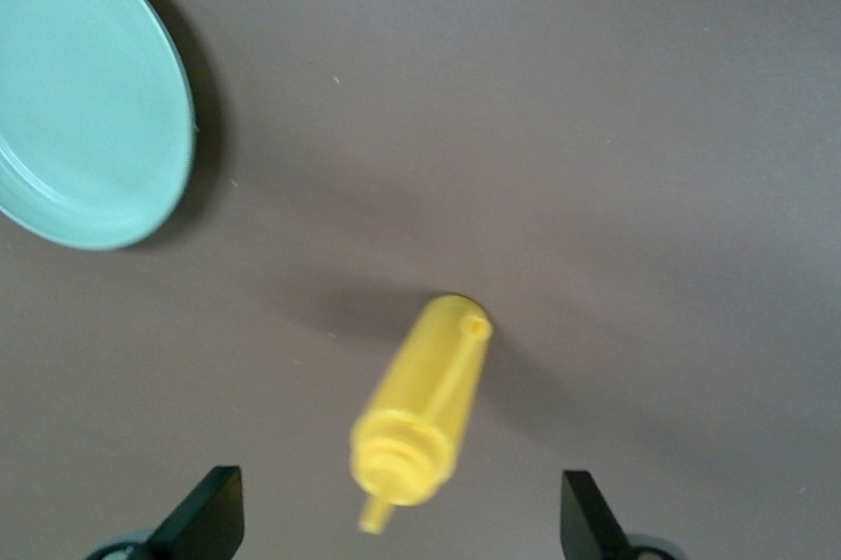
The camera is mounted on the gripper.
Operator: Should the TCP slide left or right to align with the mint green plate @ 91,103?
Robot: Left, as far as I can tell.
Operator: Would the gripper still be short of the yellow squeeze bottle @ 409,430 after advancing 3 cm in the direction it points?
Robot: yes
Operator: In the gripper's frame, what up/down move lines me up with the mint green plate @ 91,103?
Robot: Move the gripper 158 mm up.
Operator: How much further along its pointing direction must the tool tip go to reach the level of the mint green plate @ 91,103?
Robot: 220 mm.
